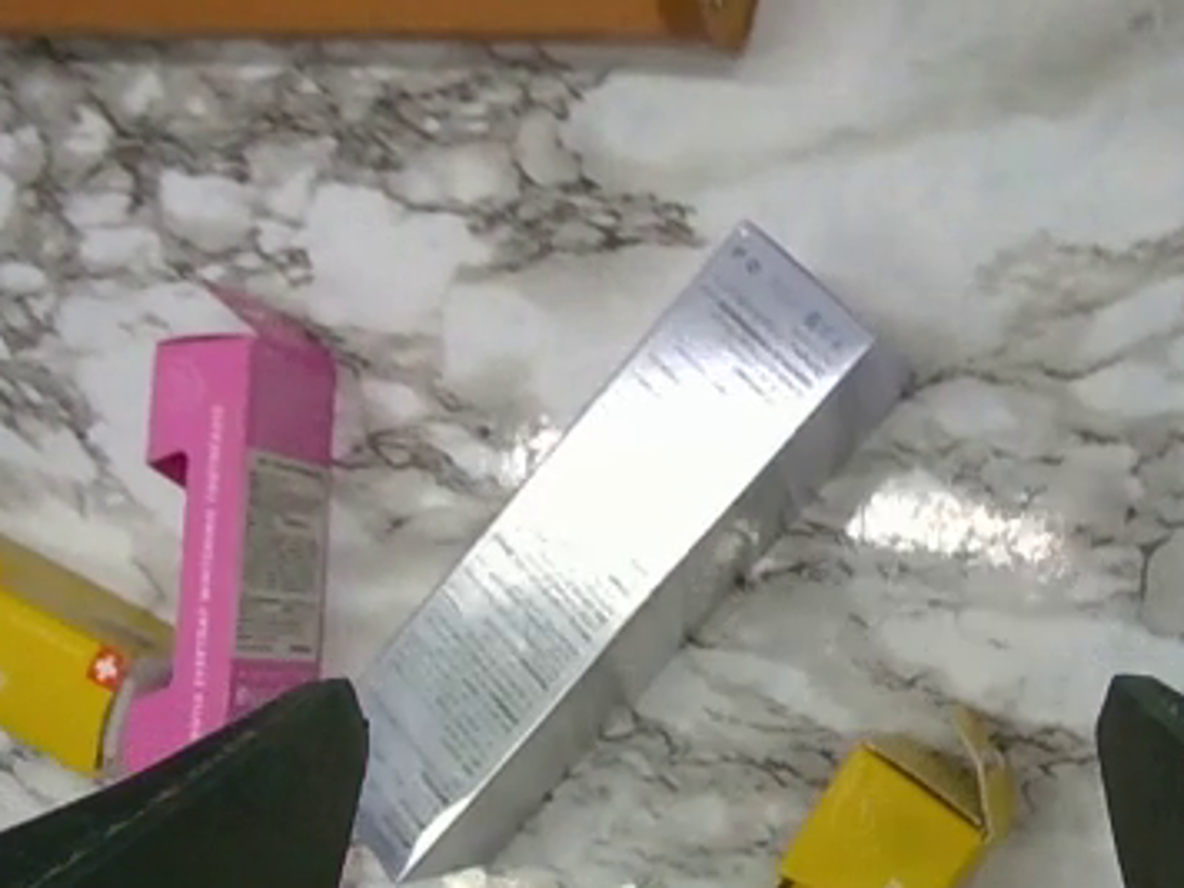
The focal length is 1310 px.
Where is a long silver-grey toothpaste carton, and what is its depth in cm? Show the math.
Position in the image: (756, 384)
Edge pixels: (513, 496), (680, 643)
Size in the image = √((680 − 513)² + (643 − 496)²) = 222 px
Real size ≈ 5.3 cm
Distance from the camera = focal length × real size / size in the image = 1310 × 5.3 / 222 = 31.3 cm
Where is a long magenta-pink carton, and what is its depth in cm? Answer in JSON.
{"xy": [241, 414], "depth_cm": 33.4}
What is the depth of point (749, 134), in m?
0.33
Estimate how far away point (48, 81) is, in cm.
42.1
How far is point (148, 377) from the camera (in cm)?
39.3
